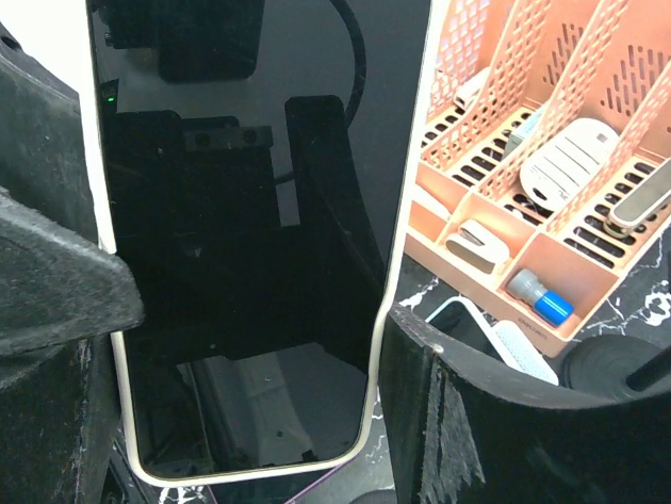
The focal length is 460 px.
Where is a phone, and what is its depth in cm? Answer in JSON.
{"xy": [257, 147], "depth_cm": 10.3}
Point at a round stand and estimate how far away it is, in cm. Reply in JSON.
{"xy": [602, 360], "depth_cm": 44.8}
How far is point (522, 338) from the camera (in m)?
0.367
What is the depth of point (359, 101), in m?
0.102
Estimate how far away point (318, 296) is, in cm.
12.0
